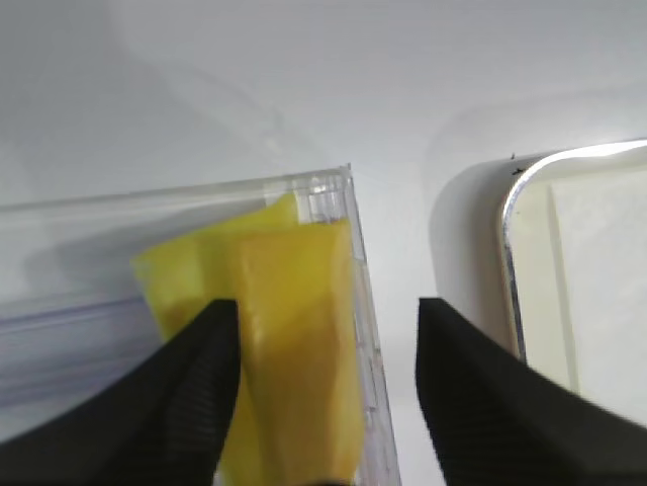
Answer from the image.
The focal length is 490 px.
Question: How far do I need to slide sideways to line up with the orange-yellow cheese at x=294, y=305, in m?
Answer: 0.009 m to the left

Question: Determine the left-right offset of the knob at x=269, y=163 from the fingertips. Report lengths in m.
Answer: Knob not visible

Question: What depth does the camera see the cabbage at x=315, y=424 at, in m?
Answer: Not in view

